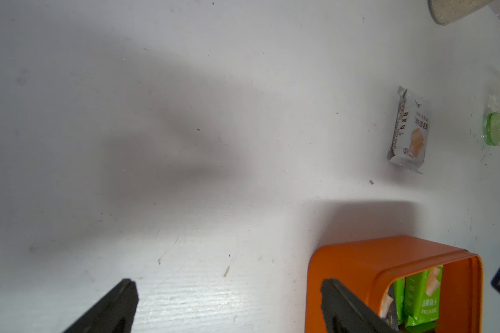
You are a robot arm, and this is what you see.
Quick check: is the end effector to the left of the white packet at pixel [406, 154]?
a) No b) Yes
b

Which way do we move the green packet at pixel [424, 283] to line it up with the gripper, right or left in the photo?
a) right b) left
b

